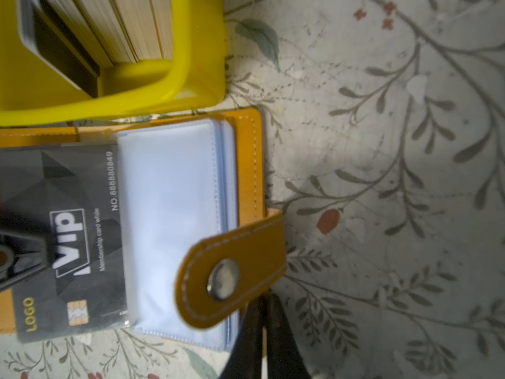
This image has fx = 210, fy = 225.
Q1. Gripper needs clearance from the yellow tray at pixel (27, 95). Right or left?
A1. right

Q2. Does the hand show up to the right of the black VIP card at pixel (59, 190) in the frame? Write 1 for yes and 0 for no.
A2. 1

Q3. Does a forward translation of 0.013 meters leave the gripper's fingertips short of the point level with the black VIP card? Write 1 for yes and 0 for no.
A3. 1

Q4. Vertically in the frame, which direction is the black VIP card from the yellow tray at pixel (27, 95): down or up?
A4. down

